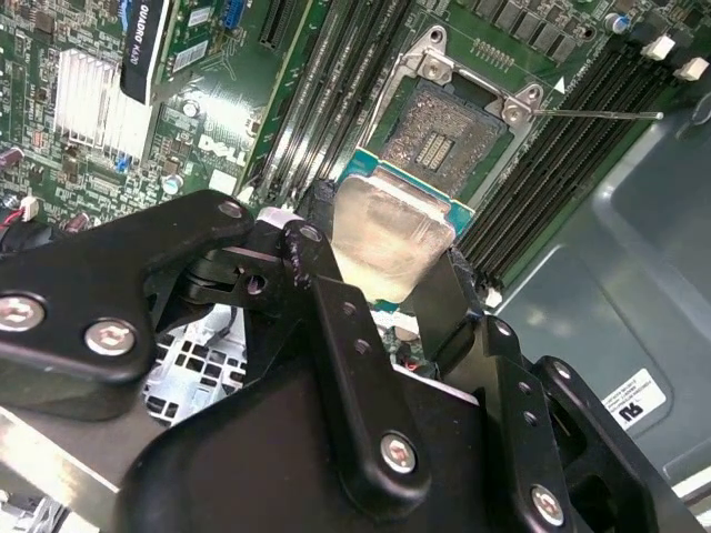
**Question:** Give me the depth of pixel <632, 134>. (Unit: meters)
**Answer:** About 0.224 meters.

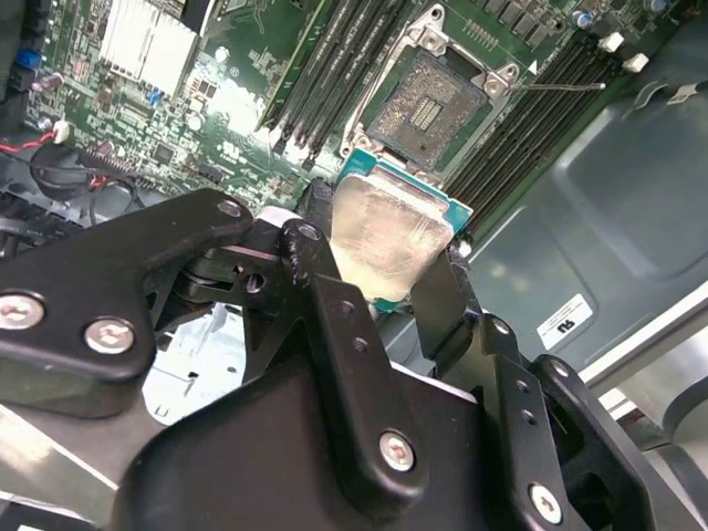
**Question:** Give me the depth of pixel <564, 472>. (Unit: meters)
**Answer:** About 0.098 meters.

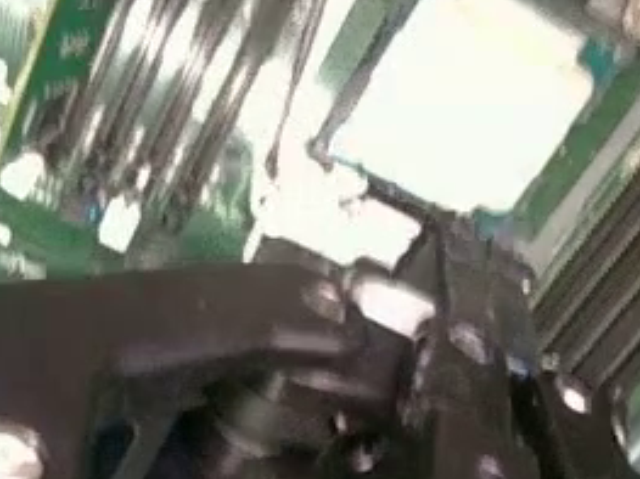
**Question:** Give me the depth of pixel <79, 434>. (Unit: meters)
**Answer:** About 0.076 meters.

